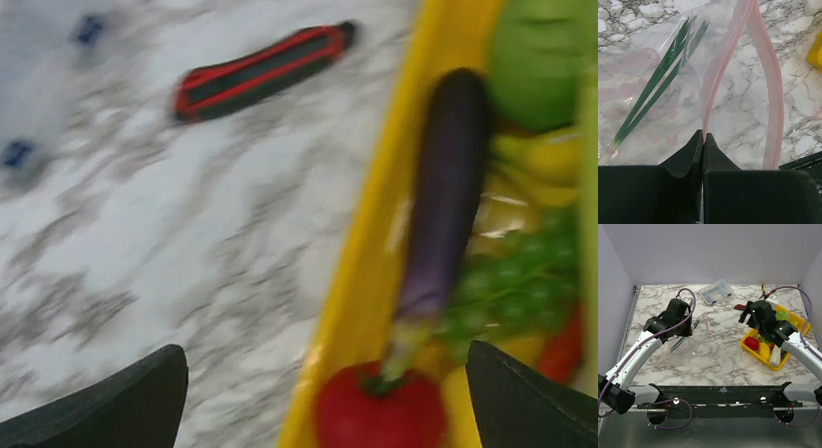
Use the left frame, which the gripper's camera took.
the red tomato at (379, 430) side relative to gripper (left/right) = right
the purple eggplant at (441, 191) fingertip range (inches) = 7
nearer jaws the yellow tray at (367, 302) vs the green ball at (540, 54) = yellow tray
